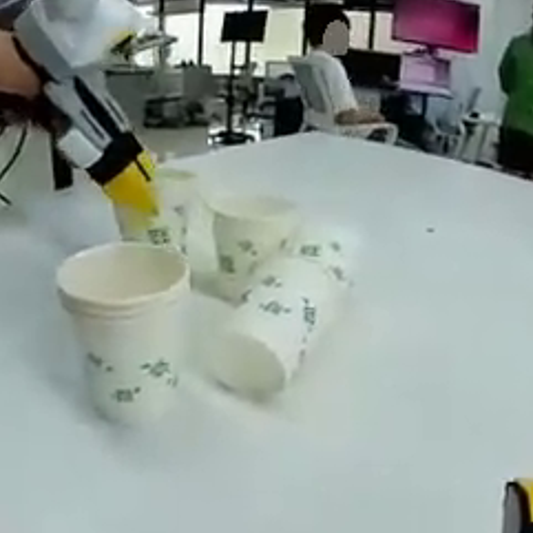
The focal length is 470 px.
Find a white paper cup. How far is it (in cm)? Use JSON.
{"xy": [138, 315], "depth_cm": 23.8}
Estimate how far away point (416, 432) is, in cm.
27.0
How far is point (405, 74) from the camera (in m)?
2.897
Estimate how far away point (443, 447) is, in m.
0.257
